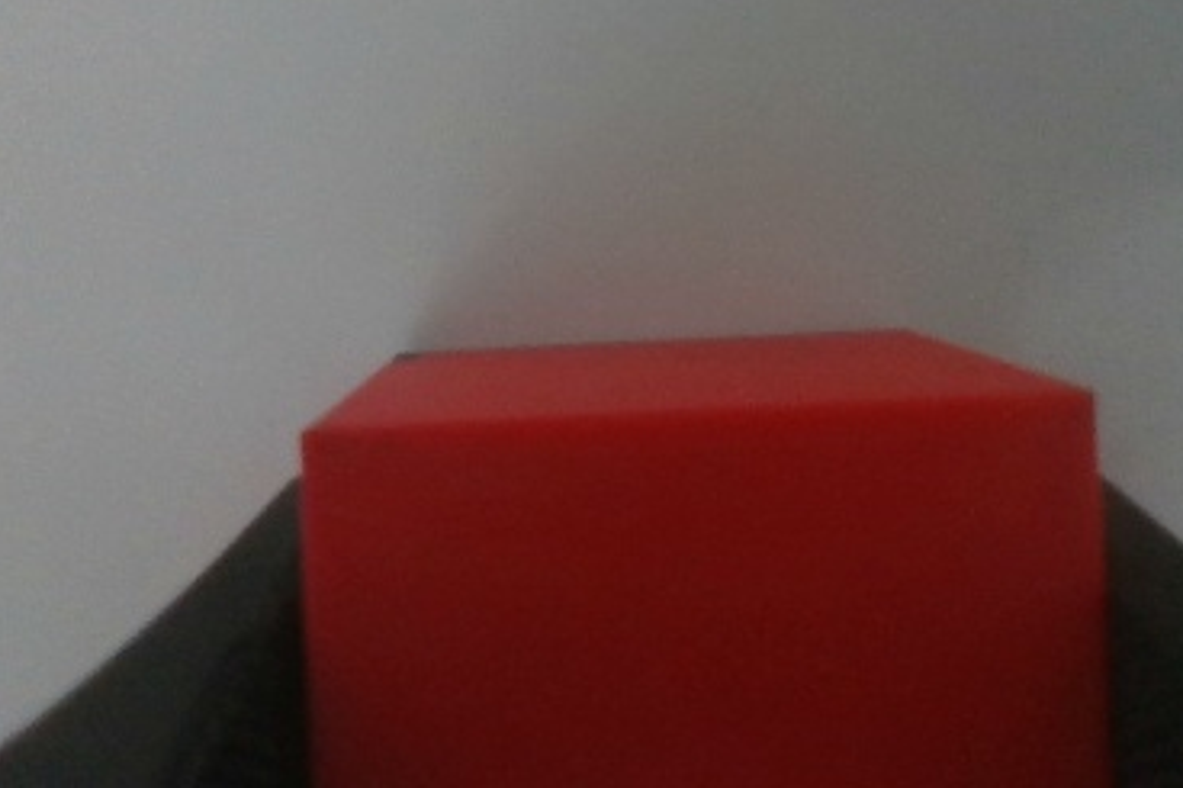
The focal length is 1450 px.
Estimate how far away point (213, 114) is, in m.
0.15
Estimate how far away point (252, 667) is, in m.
0.09
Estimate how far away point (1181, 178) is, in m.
0.15
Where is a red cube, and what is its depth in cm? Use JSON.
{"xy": [699, 564], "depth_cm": 9.5}
